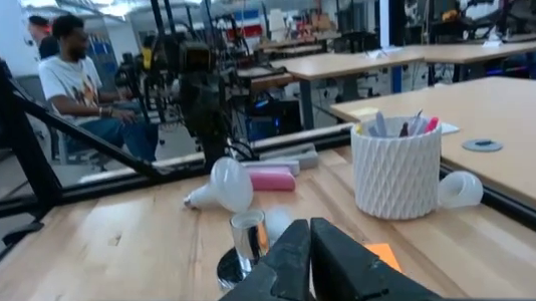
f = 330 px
Measured left/right from the fingertips, the white ribbed pen cup located at column 396, row 162 sits 13.5 centimeters to the right.
Along the tool axis, the white ribbed pen cup located at column 396, row 162 sits beyond the tool tip by 30.2 centimeters.
